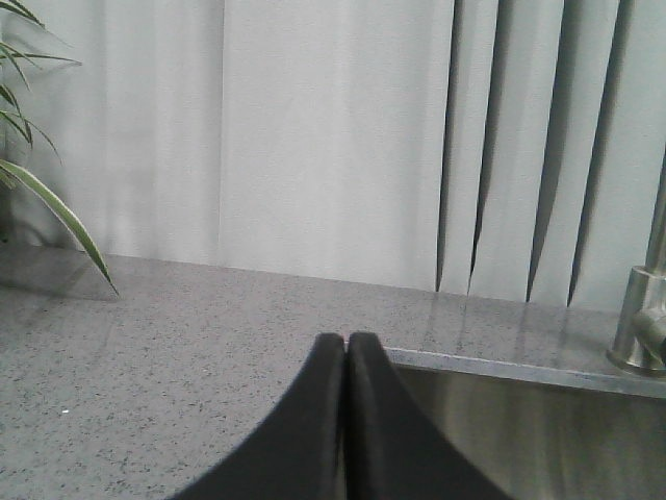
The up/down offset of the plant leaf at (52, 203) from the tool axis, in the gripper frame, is 8 cm down.
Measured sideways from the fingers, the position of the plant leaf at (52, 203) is 24 cm to the left.
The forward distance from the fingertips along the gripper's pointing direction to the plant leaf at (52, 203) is 35 cm.
